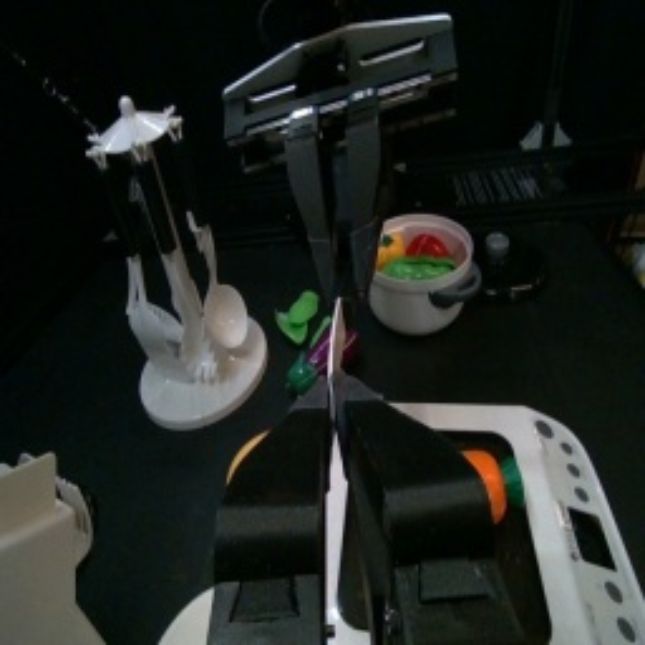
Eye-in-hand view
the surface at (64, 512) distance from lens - 19.1 cm.
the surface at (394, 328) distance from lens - 38.3 cm.
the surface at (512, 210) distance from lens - 48.6 cm.
